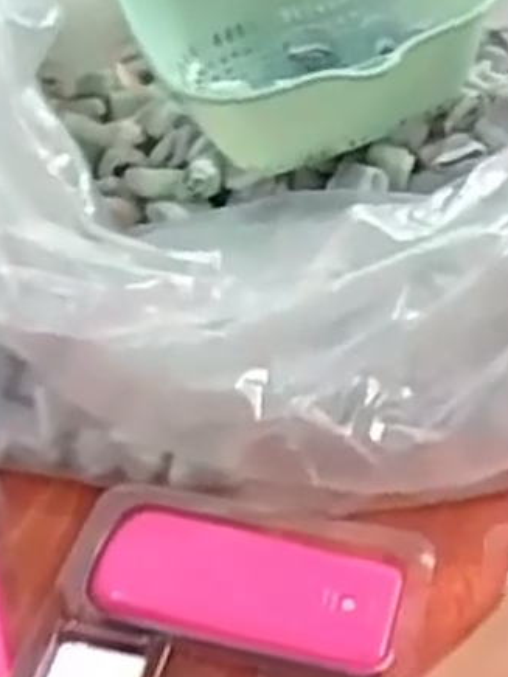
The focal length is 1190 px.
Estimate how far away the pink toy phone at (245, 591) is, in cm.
41.3
